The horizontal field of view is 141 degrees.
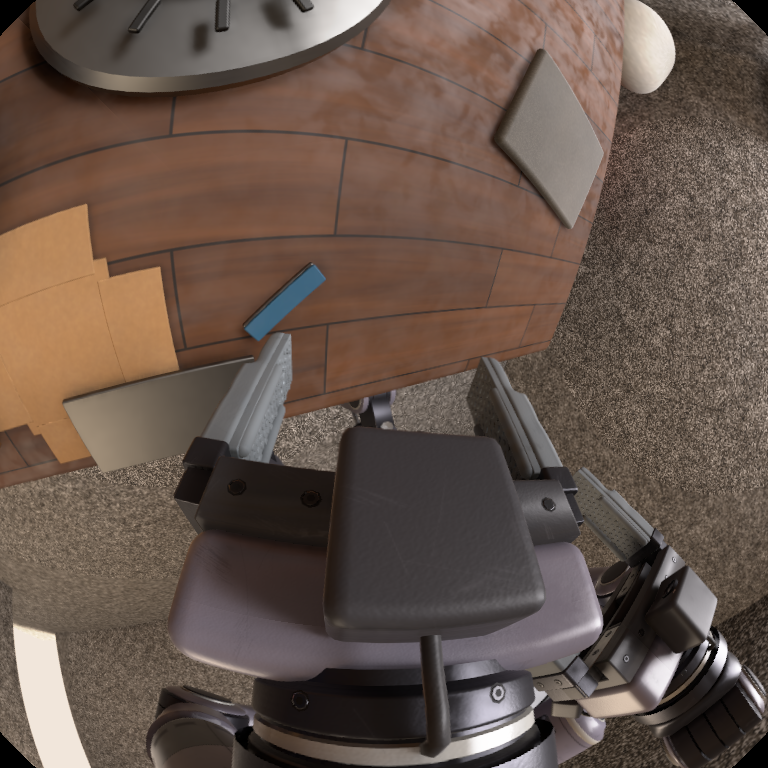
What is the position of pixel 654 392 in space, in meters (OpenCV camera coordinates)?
(1.371, 0.043, 1.166)

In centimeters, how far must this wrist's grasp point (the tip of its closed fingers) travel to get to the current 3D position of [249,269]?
13.5

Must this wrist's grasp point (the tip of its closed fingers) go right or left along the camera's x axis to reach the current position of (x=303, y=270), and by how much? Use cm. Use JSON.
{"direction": "left", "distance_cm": 6.3}

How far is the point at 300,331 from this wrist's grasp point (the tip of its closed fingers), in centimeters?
13.3

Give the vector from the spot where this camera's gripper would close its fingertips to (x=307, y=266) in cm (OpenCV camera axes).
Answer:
(-6.0, -8.4, 7.0)

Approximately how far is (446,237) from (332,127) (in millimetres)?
155

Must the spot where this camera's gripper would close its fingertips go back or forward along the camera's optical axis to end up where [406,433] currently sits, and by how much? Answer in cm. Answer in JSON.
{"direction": "back", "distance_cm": 10.2}

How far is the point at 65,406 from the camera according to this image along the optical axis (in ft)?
0.52

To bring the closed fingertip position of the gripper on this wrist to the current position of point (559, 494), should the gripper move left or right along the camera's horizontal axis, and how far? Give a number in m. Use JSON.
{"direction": "right", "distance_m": 0.049}

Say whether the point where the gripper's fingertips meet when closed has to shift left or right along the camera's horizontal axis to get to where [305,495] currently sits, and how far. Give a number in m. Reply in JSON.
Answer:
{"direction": "left", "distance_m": 0.018}

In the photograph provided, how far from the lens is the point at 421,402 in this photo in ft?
5.69

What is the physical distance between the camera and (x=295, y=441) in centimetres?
138.3

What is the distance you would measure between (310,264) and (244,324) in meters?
0.07

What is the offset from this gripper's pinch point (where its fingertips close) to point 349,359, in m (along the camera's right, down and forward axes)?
(-0.035, -0.016, 0.154)

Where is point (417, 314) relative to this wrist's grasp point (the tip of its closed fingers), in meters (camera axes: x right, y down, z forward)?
(0.035, -0.065, 0.166)

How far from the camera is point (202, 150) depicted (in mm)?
137

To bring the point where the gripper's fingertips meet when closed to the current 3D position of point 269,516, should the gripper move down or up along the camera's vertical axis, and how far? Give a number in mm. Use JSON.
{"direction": "down", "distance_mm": 37}

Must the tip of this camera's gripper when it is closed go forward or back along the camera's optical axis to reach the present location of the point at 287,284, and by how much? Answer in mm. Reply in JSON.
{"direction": "forward", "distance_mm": 69}

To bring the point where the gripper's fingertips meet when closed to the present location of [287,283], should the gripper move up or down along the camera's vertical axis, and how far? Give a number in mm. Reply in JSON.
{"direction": "up", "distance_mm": 70}
